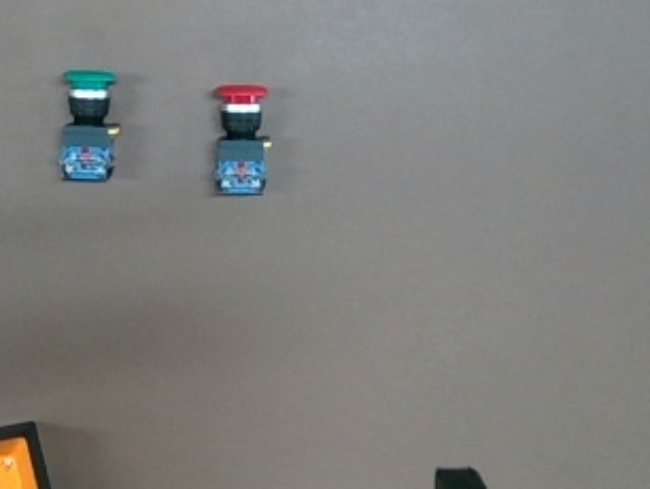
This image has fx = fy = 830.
- distance camera to the spot at (54,47): 58cm
- distance the spot at (200,341) to the spot at (79,290): 10cm
- distance between the spot at (77,7) and the spot at (421,18): 25cm
- sensor-to-spot at (559,430) distance: 67cm
